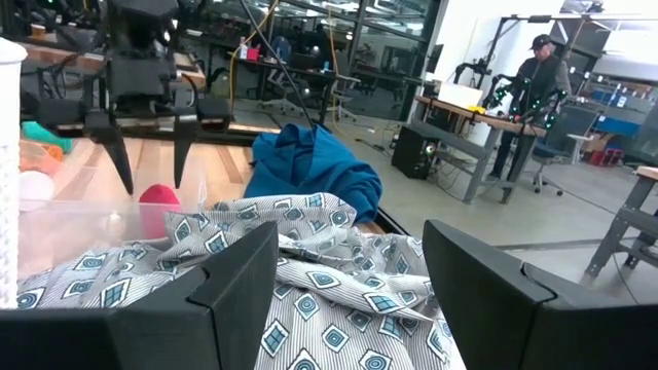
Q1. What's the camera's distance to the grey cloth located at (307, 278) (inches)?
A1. Approx. 11.0 inches.

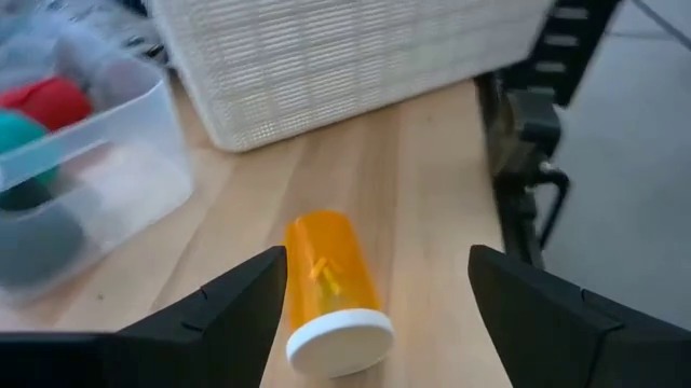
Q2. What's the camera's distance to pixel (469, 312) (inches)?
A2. Approx. 7.0 inches.

